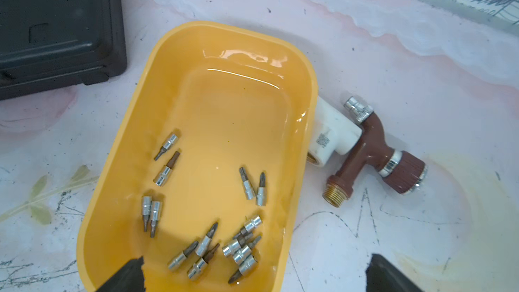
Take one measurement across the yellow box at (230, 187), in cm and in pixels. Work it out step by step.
Actual size ≈ 16.2 cm
Edge pixels: (112, 148), (296, 209)
Size in the image = √((296 - 112)² + (209 - 148)²) = 194 px
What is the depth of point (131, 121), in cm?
21.3
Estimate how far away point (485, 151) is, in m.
0.276
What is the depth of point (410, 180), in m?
0.231
